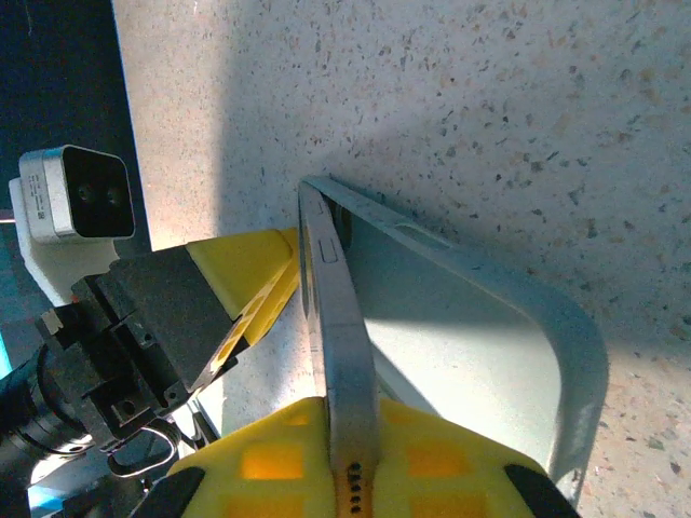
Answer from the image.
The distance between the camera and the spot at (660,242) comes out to 9 cm.
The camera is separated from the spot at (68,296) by 18 cm.
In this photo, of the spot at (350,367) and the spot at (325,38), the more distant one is the spot at (325,38).
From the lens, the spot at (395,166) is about 15 cm away.
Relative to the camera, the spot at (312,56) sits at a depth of 18 cm.
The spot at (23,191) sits 18 cm from the camera.
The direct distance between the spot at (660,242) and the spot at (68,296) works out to 21 cm.
